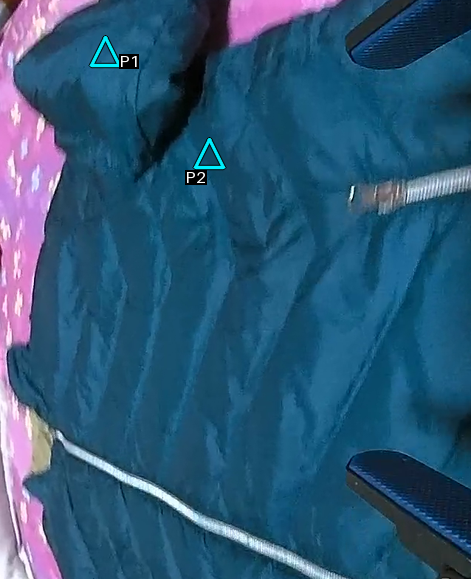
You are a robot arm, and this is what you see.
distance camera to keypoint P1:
262mm.
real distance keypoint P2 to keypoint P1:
105mm.
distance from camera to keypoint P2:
254mm.
